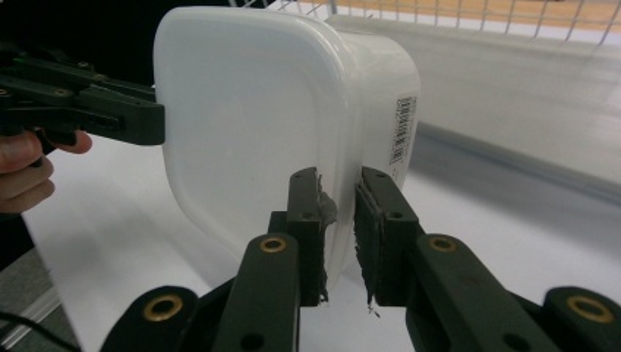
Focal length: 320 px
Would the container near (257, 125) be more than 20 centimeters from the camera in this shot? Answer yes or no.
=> No.
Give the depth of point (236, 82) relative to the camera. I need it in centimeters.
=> 13.6 centimeters.
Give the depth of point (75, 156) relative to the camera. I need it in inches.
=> 15.8 inches.
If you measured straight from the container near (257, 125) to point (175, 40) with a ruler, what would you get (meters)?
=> 0.067 meters.
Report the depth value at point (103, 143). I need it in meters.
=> 0.404 meters.
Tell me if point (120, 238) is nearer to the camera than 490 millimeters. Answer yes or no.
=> Yes.
